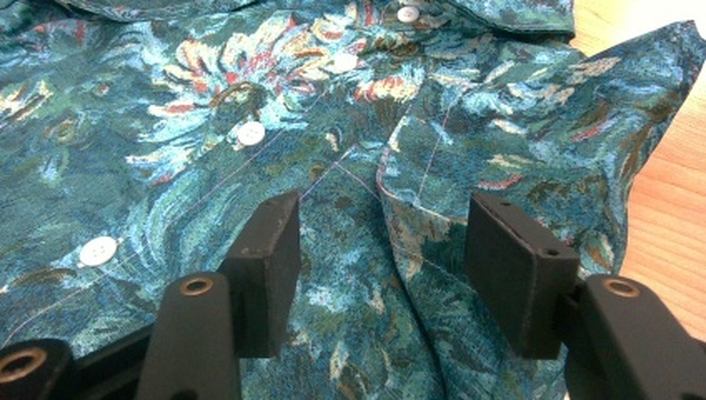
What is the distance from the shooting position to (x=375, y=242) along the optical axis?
142 millimetres

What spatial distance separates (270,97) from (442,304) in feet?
0.446

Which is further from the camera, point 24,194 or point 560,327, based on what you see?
point 24,194

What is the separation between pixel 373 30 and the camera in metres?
0.208

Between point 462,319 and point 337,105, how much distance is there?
0.400ft

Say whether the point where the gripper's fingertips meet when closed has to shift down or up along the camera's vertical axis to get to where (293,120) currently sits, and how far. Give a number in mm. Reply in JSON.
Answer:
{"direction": "up", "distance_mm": 48}

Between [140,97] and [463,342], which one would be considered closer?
[463,342]

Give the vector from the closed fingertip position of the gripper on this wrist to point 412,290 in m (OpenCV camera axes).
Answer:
(0.012, 0.023, 0.011)

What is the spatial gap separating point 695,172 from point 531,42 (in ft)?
0.318

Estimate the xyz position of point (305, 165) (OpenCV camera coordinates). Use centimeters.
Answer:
(-2.1, -1.6, 16.7)

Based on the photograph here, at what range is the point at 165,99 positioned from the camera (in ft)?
0.628

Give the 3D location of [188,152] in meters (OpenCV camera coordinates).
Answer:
(-0.078, -0.023, 0.172)

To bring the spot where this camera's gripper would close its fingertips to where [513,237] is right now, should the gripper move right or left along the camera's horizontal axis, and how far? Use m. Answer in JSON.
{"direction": "right", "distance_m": 0.025}

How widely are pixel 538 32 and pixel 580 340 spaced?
7.16 inches

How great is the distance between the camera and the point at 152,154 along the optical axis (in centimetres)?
17.1

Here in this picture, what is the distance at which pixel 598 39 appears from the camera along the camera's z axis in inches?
8.29

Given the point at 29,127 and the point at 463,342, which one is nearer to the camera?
the point at 463,342

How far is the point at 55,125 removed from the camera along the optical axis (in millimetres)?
184

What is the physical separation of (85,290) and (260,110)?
0.108 m

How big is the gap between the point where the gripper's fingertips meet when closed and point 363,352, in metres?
0.044

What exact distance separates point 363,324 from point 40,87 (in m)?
0.221

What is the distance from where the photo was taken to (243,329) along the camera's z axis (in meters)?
0.072

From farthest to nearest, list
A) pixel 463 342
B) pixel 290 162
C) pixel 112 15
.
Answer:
pixel 112 15 → pixel 290 162 → pixel 463 342

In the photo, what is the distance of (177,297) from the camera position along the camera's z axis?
6.3 cm

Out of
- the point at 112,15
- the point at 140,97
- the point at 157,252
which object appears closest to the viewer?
the point at 157,252

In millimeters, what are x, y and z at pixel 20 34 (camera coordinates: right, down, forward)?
(-210, -106, 229)

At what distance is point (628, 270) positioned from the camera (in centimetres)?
13.6
